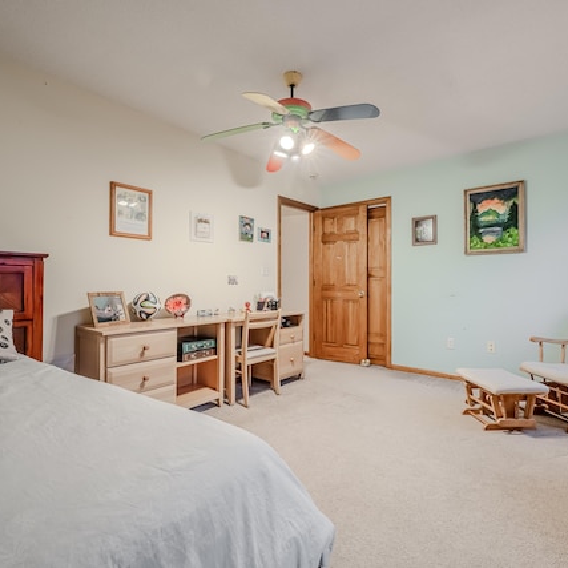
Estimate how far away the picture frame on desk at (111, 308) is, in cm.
268.3
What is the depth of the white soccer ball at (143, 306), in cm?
282.8
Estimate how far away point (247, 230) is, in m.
3.924
